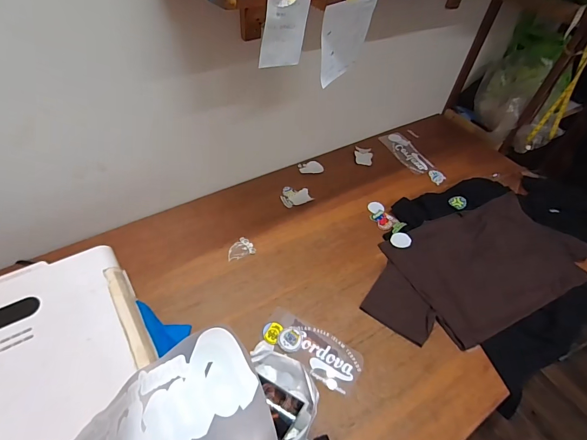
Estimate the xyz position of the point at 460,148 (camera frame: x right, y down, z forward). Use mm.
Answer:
(708, -304, 1456)

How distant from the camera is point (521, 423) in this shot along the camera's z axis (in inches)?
59.32

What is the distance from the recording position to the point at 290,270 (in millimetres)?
944

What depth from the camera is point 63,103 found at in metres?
0.80

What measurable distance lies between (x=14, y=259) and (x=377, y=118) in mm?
1333

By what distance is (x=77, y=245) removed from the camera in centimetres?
91.6

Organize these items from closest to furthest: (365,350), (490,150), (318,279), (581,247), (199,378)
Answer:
1. (199,378)
2. (365,350)
3. (318,279)
4. (581,247)
5. (490,150)

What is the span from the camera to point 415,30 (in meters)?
1.32

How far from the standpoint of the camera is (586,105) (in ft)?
5.85

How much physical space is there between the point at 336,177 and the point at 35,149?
0.88m

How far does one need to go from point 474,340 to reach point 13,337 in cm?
98.8

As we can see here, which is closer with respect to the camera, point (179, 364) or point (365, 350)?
point (179, 364)

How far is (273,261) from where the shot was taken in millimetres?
957

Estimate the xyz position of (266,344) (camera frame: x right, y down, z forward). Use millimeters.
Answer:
(-65, 294, 814)

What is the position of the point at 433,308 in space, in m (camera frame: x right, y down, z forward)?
(0.365, 0.231, 0.902)

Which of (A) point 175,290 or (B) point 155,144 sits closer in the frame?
(A) point 175,290

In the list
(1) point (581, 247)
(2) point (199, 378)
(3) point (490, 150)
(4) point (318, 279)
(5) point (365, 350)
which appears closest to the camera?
(2) point (199, 378)

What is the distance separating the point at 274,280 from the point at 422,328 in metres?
0.40

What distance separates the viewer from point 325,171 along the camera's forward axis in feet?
4.06

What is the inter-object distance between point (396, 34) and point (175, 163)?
98.3 centimetres

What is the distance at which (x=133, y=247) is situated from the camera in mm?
928

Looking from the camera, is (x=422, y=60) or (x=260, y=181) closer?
(x=260, y=181)

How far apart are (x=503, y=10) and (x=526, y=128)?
592 millimetres
